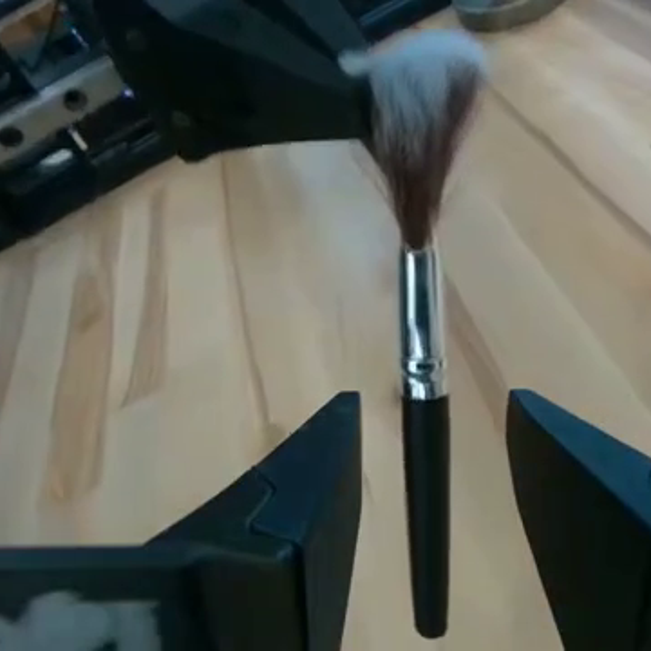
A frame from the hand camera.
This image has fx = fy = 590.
Q1. which direction should the robot hand go, and how much, to face the brush straight on
A: 4 millimetres left, 60 millimetres down
B: 4 millimetres left, 60 millimetres up
A1. B: 4 millimetres left, 60 millimetres up

Q2. how far is the brush in front of gripper along the direction its pointing
A: 69 millimetres
B: 29 millimetres
C: 45 millimetres
A2. B: 29 millimetres

